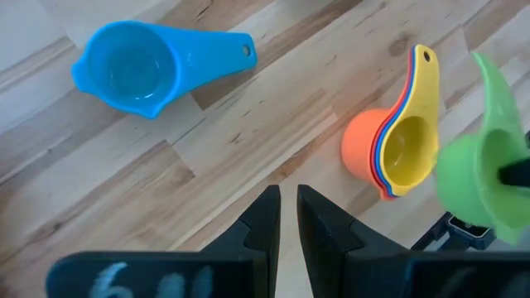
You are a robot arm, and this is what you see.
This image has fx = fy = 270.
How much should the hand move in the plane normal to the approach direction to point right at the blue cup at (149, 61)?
left: 4.0 in and up: 2.0 in

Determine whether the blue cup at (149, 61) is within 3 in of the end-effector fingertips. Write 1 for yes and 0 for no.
0

